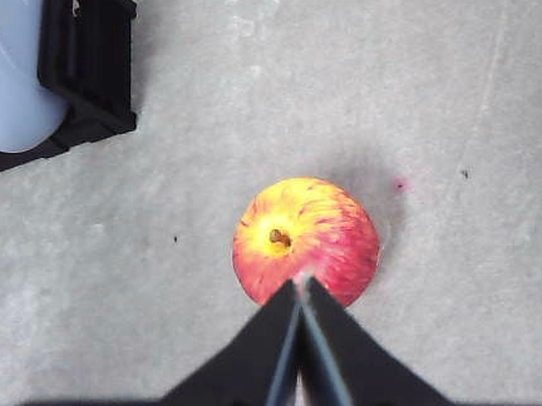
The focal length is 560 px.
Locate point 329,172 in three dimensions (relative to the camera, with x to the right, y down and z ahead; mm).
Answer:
(37, -19, 355)

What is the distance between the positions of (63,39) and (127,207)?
0.412 ft

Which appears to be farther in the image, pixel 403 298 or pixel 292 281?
pixel 403 298

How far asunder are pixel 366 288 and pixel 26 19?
0.925 feet

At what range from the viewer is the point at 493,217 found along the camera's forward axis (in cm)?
30.1

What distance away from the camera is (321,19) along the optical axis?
0.39 meters

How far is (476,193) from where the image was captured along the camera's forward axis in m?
0.31

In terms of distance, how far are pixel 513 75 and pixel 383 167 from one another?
0.297ft

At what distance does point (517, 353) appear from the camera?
278 mm

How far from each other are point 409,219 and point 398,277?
0.03 m

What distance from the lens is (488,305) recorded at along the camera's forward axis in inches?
11.43

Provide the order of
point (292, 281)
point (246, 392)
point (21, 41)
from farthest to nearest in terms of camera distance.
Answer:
point (21, 41) → point (292, 281) → point (246, 392)

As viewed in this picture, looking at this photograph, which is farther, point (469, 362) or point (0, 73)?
point (0, 73)

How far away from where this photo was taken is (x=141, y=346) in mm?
386

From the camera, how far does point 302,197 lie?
0.930 ft

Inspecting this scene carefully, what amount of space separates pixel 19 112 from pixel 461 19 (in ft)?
0.93

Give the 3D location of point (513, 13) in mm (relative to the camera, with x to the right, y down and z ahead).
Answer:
(144, -113, 325)

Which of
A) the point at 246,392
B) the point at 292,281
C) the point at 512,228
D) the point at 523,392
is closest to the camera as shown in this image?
the point at 246,392

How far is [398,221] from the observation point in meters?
0.33

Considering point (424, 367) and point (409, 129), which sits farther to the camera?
point (409, 129)

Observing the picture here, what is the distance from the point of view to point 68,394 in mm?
403

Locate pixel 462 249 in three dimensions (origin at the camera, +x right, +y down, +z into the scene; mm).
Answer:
(104, 26, 304)

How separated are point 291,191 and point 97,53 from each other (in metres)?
0.23
